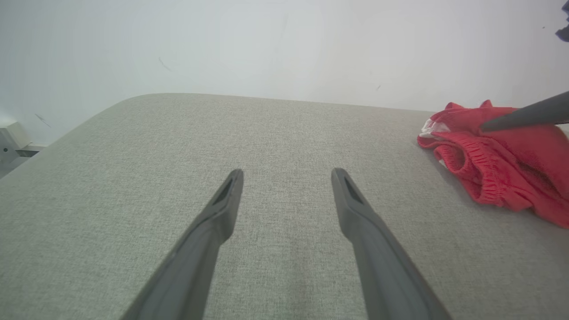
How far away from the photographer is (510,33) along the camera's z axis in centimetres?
50.4

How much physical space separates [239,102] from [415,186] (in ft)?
1.050

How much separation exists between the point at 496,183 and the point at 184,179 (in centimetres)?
31.5

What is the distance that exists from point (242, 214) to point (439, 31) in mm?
653

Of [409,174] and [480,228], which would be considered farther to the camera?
[409,174]

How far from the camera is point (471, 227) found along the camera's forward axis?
0.666 ft

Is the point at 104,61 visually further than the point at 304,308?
Yes

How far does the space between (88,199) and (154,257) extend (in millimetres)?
106

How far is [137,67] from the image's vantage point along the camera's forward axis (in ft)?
1.875

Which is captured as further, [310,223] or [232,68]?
[232,68]

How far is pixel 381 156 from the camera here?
27.7cm

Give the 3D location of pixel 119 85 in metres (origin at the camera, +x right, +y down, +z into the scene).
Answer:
(-0.476, -0.244, 0.599)

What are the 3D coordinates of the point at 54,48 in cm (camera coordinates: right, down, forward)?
(-63.0, -33.3, 54.0)

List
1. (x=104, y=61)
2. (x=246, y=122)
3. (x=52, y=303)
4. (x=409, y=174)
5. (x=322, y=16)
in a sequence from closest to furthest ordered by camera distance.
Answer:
(x=52, y=303)
(x=409, y=174)
(x=246, y=122)
(x=322, y=16)
(x=104, y=61)

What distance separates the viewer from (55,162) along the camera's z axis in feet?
0.819

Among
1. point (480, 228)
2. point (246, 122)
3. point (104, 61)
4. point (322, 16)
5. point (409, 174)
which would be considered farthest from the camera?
point (104, 61)

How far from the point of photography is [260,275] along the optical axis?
164 millimetres

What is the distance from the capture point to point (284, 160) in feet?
0.850

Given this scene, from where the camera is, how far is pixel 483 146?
0.219 m

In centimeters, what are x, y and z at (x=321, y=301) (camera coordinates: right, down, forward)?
(2.6, 9.6, 15.4)

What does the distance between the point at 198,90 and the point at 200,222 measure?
62.3 cm

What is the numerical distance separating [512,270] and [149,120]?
1.540 ft

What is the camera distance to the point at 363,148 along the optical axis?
0.944 ft
